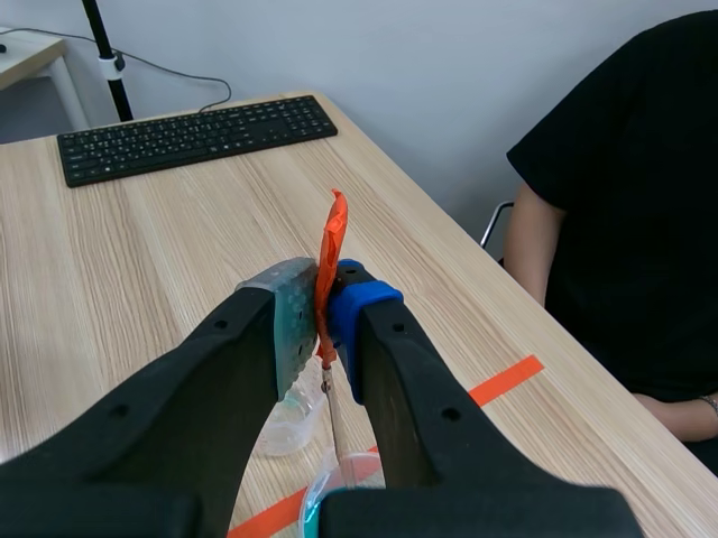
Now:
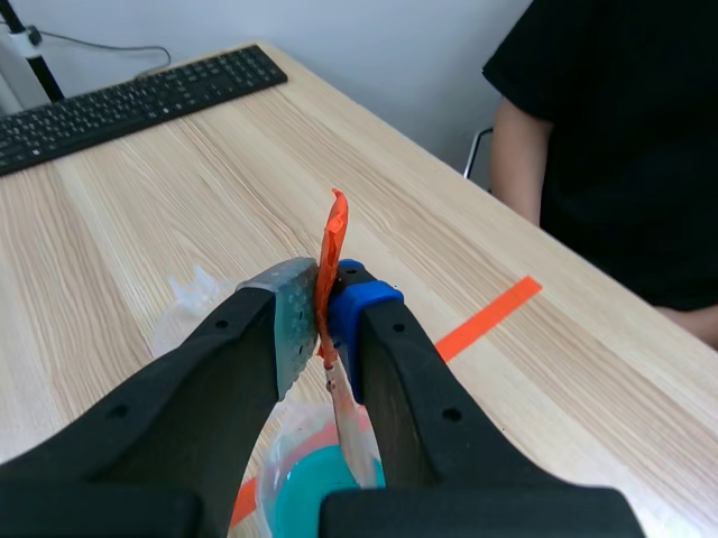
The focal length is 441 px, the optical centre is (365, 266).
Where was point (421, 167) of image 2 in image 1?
[449, 238]
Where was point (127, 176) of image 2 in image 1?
[186, 204]
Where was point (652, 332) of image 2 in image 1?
[634, 422]
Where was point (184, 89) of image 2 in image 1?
[244, 128]
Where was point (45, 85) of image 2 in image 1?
[119, 108]
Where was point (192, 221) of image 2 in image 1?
[242, 257]
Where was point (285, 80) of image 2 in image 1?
[335, 133]
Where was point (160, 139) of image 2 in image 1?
[218, 173]
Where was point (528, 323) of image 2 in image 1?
[528, 398]
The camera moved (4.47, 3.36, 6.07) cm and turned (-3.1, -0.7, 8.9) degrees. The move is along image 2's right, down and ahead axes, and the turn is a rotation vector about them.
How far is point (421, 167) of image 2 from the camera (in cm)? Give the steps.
Same point in image 1: (449, 238)
Lens distortion: small
Without the rotation = (449, 238) rotated by (3.1, 0.7, -8.9) degrees = (448, 201)
Parallax in y = 201 - 167 = 34 px
Pixels from centre = 201 - 266 = -65 px
Depth = (focal length · move down - pixels from centre · move ahead) / parallax = (441 · 3.36 - (-65) · 6.07) / 34 = (1481.76 - (-394.55)) / 34 = 1876.31 / 34 = 55.2 cm
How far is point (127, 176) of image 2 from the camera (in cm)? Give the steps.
Same point in image 1: (186, 204)
Lens distortion: small
Without the rotation = (186, 204) rotated by (3.1, 0.7, -8.9) degrees = (182, 208)
Parallax in x = 182 - 127 = 55 px
Pixels from centre = 182 - 365 = -183 px
Depth = (focal length · move right - pixels from centre · move ahead) / parallax = (441 · 4.47 - (-183) · 6.07) / 55 = (1971.27 - (-1110.81)) / 55 = 3082.08 / 55 = 56.0 cm
